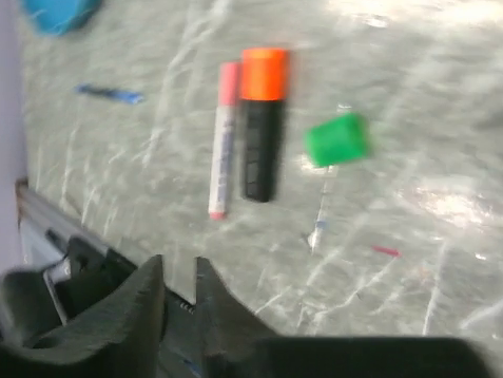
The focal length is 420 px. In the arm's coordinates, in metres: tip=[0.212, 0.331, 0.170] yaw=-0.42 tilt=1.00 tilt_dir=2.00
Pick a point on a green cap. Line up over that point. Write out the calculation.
Green cap: pixel (337, 142)
Spot straight below the gripper: (384, 200)
Gap right in the image ≈ -0.025 m
Gap up in the image ≈ 0.032 m
Image right, in the arm's axes = (cos(yaw), sin(yaw)) = (cos(-0.42), sin(-0.42)) = (0.913, -0.408)
Image up, in the arm's axes = (-sin(yaw), cos(yaw)) = (0.408, 0.913)
Move = gap right · image right + gap up · image up = -0.025 · (0.913, -0.408) + 0.032 · (0.408, 0.913) = (-0.010, 0.039) m
New position = tip + move = (0.212, 0.331) + (-0.010, 0.039) = (0.202, 0.370) m
Distance to move = √((-0.010)² + 0.039²) = 0.040 m
Lined up before the move (within 0.02 m)? 0.040 ≥ 0.02, so no
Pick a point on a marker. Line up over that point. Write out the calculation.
Marker: pixel (228, 97)
Spot straight below the gripper: (384, 200)
Gap right in the image ≈ -0.119 m
Gap up in the image ≈ 0.058 m
Image right, in the arm's axes = (cos(yaw), sin(yaw)) = (cos(-0.42), sin(-0.42)) = (0.913, -0.408)
Image up, in the arm's axes = (-sin(yaw), cos(yaw)) = (0.408, 0.913)
Move = gap right · image right + gap up · image up = -0.119 · (0.913, -0.408) + 0.058 · (0.408, 0.913) = (-0.085, 0.102) m
New position = tip + move = (0.212, 0.331) + (-0.085, 0.102) = (0.127, 0.433) m
Distance to move = √((-0.085)² + 0.102²) = 0.133 m
Lined up before the move (within 0.02 m)? 0.133 ≥ 0.02, so no
